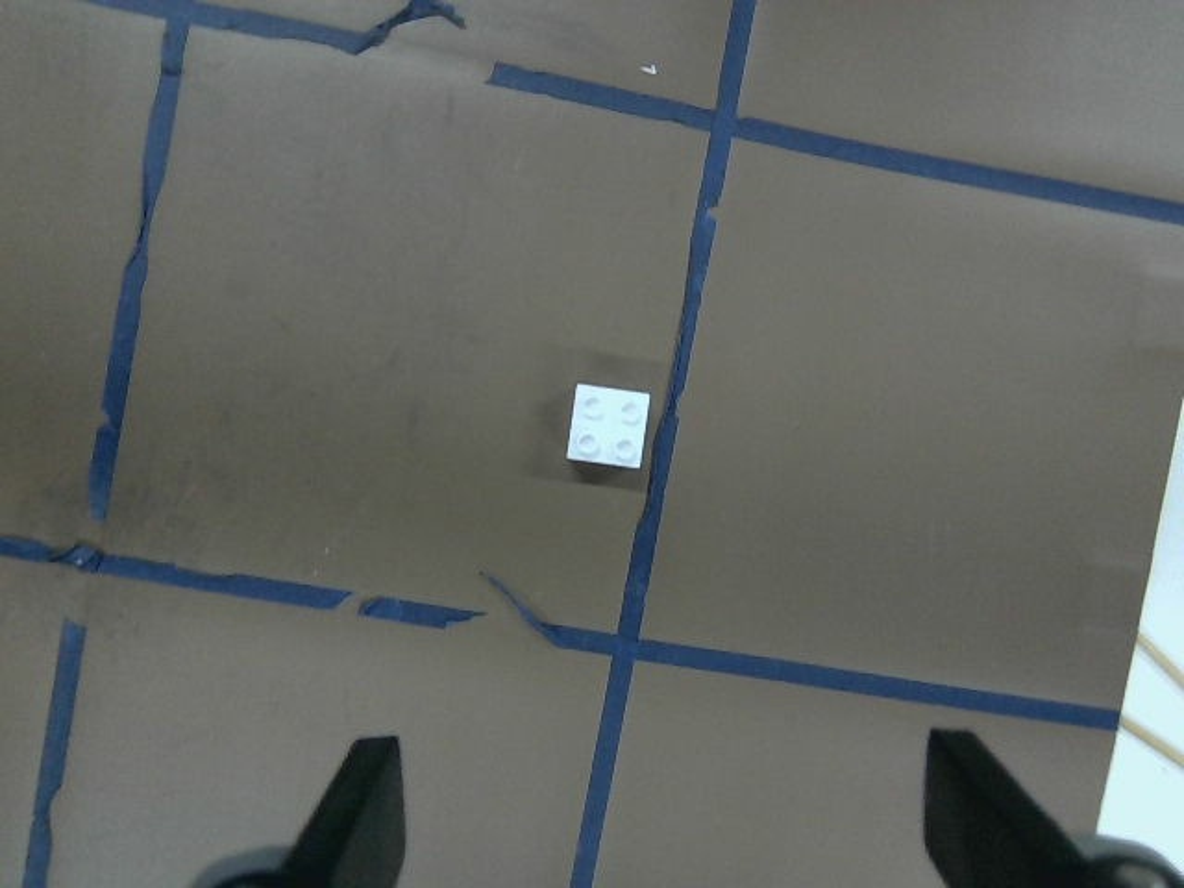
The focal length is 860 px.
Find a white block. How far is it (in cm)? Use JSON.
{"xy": [611, 417], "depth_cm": 36.3}
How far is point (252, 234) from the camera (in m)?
0.37
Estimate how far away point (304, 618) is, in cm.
37.9
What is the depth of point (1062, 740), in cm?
40.3
